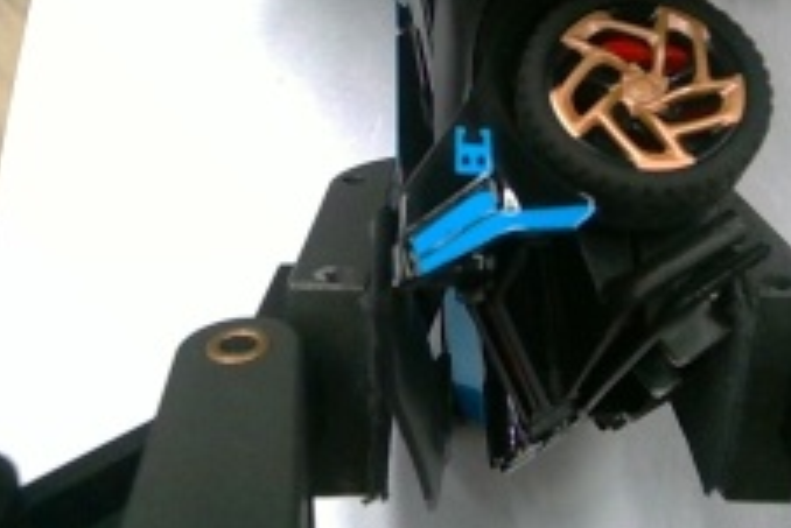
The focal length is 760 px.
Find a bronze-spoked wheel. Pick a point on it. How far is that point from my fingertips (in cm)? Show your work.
Where the fingertips would meet: pixel (507, 208), depth ≈ 11.2 cm
Bronze-spoked wheel: pixel (642, 78), depth ≈ 7.0 cm
Forward = object depth - fingertip depth = 7.0 - 11.2 = -4.2 cm
Right of the fingertips ≈ 0.9 cm
Down from the fingertips ≈ -1.4 cm
Straight-line distance = √(forward² + right² + down²) = √((-4.2)² + 0.9² + (-1.4)²) = 4.5 cm
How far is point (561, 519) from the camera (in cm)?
10.8
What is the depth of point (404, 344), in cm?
8.4
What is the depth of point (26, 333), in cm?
12.4
